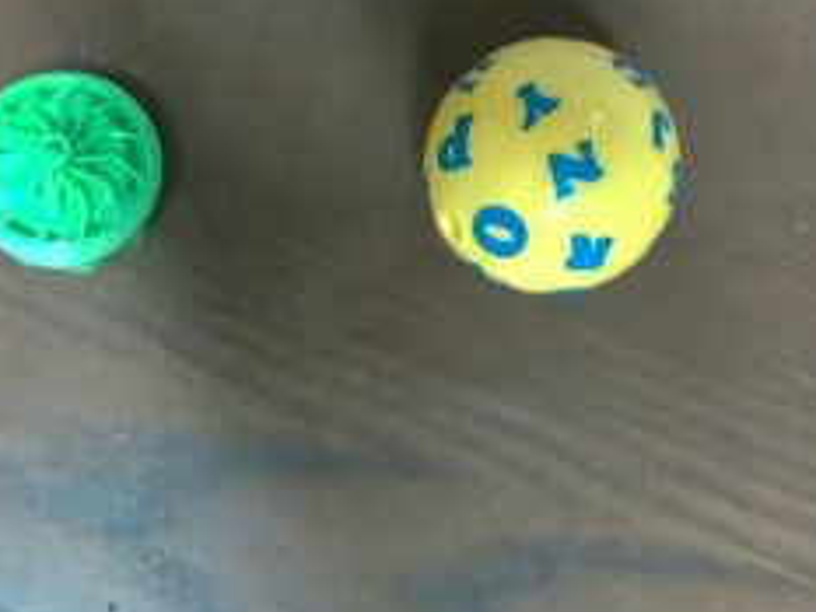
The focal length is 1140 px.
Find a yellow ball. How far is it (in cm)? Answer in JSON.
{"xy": [551, 159], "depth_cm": 26.5}
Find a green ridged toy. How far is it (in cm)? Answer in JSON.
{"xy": [61, 166], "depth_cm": 29.0}
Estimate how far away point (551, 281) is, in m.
0.282
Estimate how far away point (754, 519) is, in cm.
31.4
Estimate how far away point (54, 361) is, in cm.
30.7
